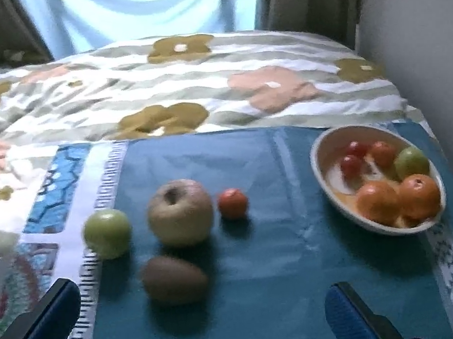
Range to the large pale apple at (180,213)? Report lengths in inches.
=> ~11.4 inches
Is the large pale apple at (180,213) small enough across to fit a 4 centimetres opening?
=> no
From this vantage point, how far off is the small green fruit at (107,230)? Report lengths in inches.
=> ~11.8 inches
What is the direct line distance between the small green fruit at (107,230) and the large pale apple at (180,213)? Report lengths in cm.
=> ~8.0 centimetres
